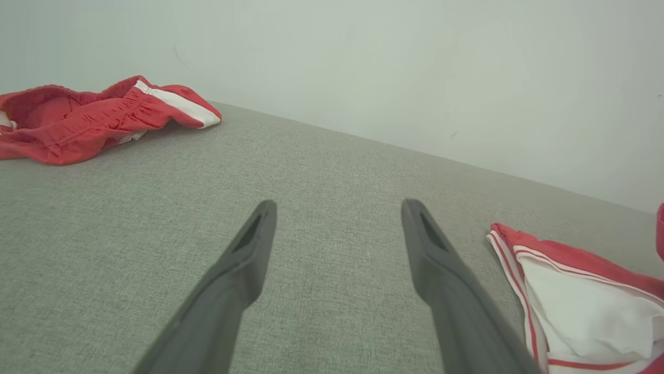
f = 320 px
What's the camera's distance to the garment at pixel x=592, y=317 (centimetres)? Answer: 22.1
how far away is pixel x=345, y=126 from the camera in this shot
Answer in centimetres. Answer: 66.9
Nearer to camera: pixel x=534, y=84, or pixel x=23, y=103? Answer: pixel x=23, y=103
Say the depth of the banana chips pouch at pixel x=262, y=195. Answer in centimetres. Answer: Not in the image
